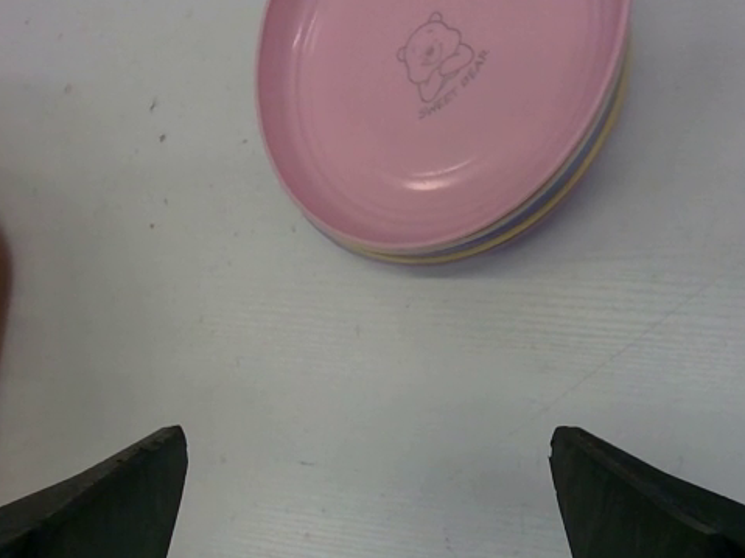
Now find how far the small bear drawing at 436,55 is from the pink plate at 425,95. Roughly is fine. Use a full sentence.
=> The real-world distance between the pink plate at 425,95 and the small bear drawing at 436,55 is approximately 0.02 m.
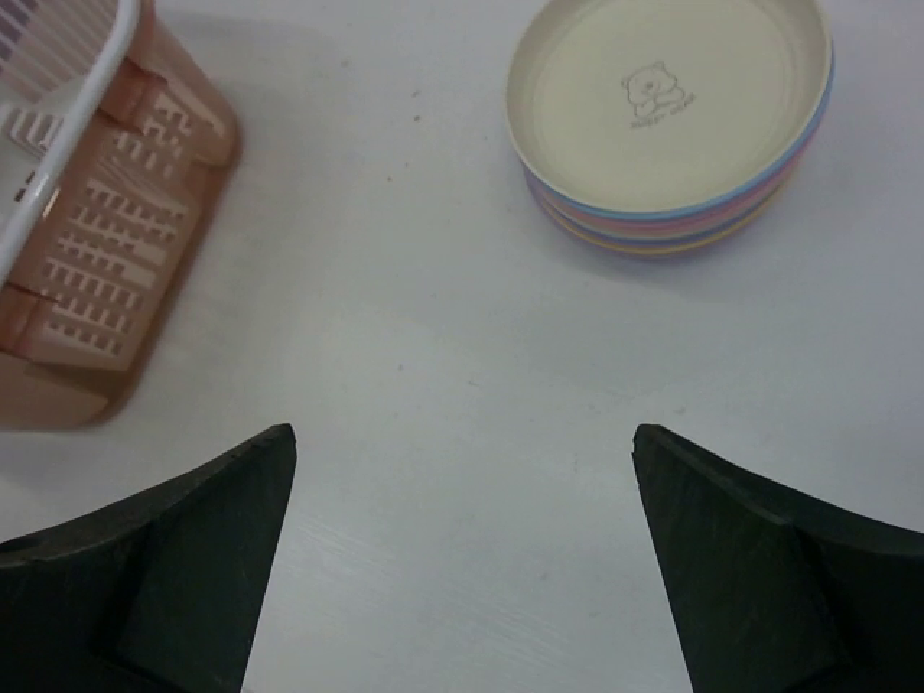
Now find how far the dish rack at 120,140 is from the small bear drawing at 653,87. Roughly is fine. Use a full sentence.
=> The real-world distance between the small bear drawing at 653,87 and the dish rack at 120,140 is approximately 0.38 m.
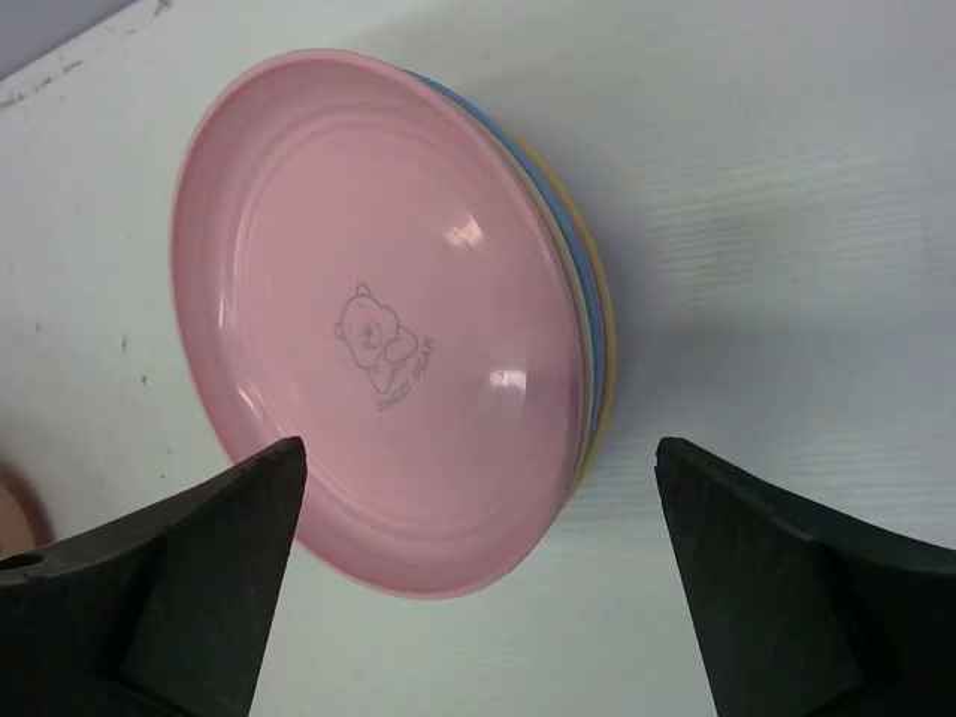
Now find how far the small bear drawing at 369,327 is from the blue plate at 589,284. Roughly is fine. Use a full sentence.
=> The real-world distance between the blue plate at 589,284 and the small bear drawing at 369,327 is approximately 0.09 m.
